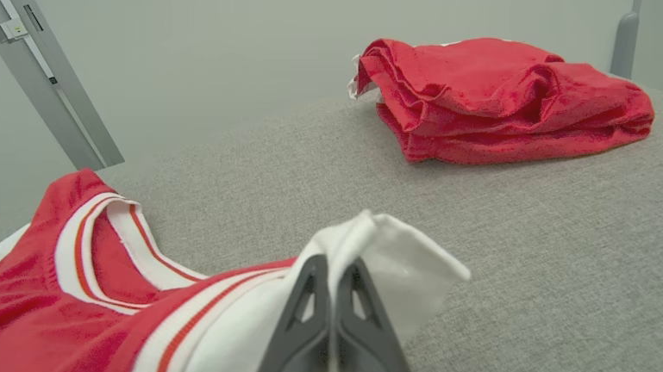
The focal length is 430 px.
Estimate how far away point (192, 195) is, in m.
0.313
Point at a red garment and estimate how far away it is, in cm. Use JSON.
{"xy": [488, 102], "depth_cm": 23.5}
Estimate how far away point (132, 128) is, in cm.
69.3
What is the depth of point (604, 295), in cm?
18.0
